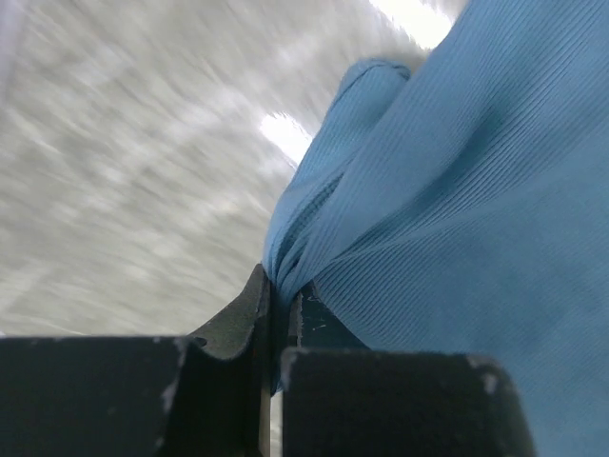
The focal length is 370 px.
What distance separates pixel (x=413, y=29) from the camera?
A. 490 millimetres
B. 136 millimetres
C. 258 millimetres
B

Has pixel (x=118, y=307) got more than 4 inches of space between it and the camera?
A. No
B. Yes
B

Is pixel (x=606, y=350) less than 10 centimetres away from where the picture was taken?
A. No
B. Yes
A

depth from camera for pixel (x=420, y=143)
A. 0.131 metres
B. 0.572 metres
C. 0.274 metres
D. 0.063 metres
A

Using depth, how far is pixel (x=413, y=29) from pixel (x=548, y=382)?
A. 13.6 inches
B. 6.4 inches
B

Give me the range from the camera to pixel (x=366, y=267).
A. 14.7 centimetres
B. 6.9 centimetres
A

